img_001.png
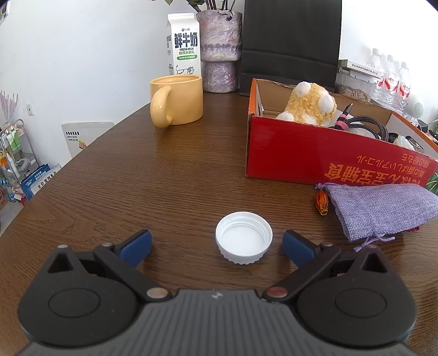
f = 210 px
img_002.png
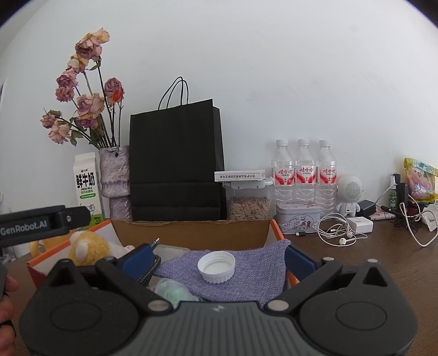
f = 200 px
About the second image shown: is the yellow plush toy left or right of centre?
left
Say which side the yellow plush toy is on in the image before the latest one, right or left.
right
